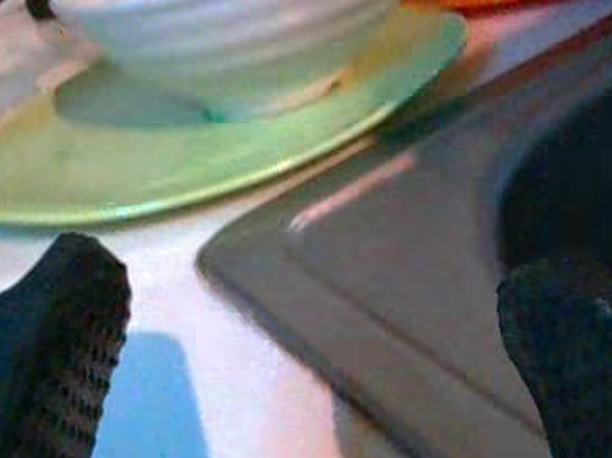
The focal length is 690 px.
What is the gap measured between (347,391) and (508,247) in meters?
0.072

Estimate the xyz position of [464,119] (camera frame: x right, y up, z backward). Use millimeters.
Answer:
(56, 39, -241)

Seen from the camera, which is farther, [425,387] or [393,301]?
[393,301]

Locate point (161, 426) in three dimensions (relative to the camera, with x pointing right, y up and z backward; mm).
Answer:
(-33, -45, -155)

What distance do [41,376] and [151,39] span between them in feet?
0.607

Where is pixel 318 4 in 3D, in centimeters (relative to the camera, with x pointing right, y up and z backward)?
(0.4, 7.6, -22.9)

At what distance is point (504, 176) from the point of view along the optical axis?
215mm

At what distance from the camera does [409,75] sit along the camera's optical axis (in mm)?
251

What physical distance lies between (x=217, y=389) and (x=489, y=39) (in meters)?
0.214

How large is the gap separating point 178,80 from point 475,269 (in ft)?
0.450

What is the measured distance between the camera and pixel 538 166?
22.7 centimetres

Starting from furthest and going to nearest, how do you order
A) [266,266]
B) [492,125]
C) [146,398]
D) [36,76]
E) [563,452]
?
[36,76], [492,125], [266,266], [146,398], [563,452]

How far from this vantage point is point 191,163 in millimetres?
253

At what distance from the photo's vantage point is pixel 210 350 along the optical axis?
0.558 ft

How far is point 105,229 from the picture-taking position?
0.767ft

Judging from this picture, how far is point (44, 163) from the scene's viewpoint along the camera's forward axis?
281 mm

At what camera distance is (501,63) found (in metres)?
0.279

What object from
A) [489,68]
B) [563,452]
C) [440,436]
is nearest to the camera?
[563,452]

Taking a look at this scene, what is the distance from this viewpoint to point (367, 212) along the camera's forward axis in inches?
8.09

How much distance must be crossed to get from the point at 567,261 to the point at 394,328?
0.231 ft

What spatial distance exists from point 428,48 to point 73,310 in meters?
0.219

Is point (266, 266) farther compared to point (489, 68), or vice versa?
point (489, 68)
